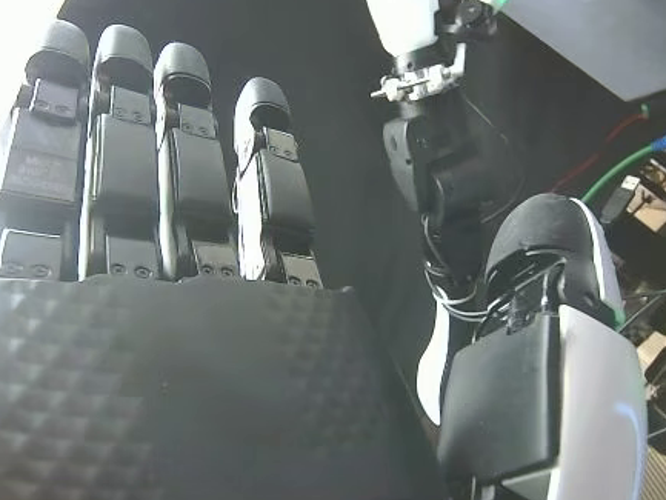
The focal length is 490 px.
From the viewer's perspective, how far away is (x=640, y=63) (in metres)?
0.59

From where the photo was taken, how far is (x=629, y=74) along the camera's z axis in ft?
2.09

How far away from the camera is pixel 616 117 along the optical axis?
0.76 meters

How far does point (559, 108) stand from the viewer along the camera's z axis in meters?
0.73

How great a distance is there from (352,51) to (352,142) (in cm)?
12.1

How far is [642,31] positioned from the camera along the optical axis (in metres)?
0.53

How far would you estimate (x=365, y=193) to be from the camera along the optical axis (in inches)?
27.10

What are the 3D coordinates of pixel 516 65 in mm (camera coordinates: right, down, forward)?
(257, -261, 711)

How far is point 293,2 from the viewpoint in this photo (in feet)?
2.05

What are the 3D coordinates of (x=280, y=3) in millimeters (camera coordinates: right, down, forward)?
(-66, -314, 617)

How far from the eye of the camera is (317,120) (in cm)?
65.2

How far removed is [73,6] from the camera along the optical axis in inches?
18.23

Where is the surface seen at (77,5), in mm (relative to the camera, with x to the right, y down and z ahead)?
(-258, -249, 466)
